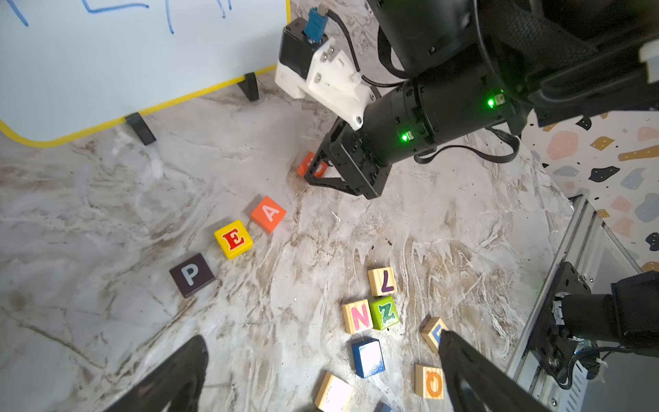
From where the picture was taken, the surface at 552,210 is about 18.8 in away.
The surface at 589,195 and the surface at 461,65 are 25.5 in apart.
Checking the surface at 461,65 against the surface at 279,286, the one with less depth is the surface at 461,65.
When the surface at 378,277 and the surface at 589,195 are compared by distance to the camera, the closer is the surface at 378,277.
The surface at 53,161 has a depth from the camera of 8.8 in.
From the viewpoint of this photo, the surface at 125,81 is 8.7 in away.
